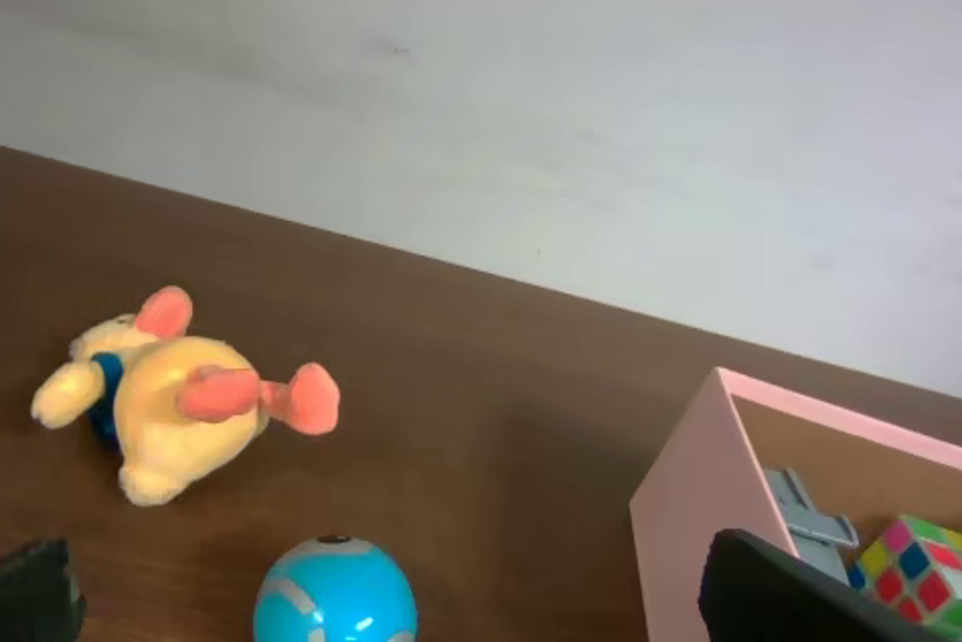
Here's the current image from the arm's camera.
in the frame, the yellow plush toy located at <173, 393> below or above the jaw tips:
above
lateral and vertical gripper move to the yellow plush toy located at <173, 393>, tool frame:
9.5cm left / 7.2cm down
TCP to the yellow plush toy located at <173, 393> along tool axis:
16.7cm
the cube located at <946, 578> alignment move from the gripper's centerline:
26.1cm right / 16.8cm down
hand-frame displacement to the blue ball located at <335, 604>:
2.0cm left / 10.2cm down / 8.4cm forward
